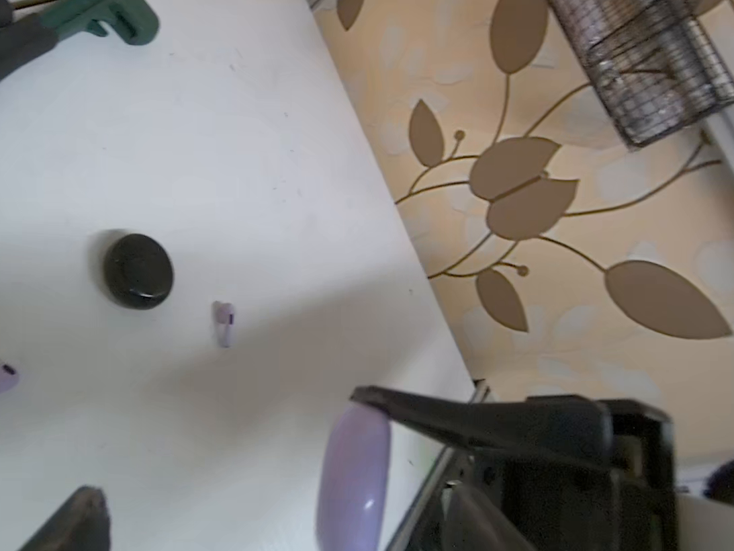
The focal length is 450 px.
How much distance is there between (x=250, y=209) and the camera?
426 mm

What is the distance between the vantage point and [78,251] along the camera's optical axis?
0.256m

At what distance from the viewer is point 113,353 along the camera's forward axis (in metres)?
0.255

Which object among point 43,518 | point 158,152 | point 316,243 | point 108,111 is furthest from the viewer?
point 316,243

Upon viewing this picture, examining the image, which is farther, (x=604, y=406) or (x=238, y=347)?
(x=238, y=347)

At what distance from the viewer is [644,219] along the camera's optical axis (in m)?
0.720

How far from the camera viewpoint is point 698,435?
2.414 feet

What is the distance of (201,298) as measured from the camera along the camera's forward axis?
0.333m

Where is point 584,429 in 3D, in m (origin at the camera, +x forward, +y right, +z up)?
(0.163, 0.067, -0.046)

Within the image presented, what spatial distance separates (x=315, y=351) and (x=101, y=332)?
8.59 inches

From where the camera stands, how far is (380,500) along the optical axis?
0.142m

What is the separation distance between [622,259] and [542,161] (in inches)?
6.78

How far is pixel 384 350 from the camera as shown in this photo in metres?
0.558

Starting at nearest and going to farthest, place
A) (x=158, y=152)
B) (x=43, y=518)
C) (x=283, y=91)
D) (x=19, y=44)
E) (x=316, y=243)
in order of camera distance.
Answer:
(x=43, y=518), (x=19, y=44), (x=158, y=152), (x=316, y=243), (x=283, y=91)

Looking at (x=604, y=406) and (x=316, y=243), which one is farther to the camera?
(x=316, y=243)

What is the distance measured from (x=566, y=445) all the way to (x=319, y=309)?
0.331 m

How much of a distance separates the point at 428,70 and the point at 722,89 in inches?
14.92

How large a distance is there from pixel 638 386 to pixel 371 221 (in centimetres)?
45.1

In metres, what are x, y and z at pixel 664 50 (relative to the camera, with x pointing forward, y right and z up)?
(0.639, 0.361, 0.266)

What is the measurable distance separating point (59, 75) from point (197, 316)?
7.64 inches

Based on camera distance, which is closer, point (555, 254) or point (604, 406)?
point (604, 406)

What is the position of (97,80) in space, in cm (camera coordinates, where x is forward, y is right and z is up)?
(31.5, -21.2, 14.3)

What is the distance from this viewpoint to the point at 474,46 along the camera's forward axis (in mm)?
767
